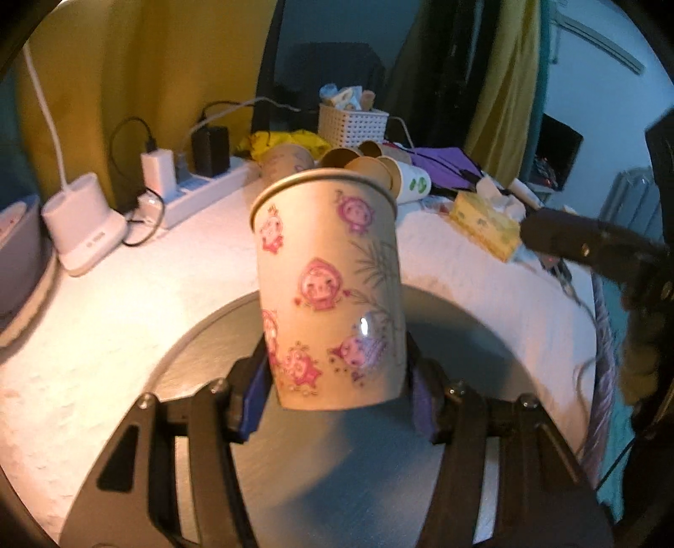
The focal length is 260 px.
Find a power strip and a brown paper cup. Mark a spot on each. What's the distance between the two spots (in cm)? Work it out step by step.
Power strip: at (197, 193), depth ≈ 28.2 cm
Brown paper cup: at (328, 271), depth ≈ 8.4 cm
Offset in the image plane ≈ 19.8 cm
Depth offset = 28.2 − 8.4 = 19.8 cm
Total distance = √(offset in the image plane² + depth offset²) = √(19.8² + 19.8²) = 28.0 cm
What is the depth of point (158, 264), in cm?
21.6
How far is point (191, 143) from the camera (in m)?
0.277
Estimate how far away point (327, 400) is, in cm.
7.5
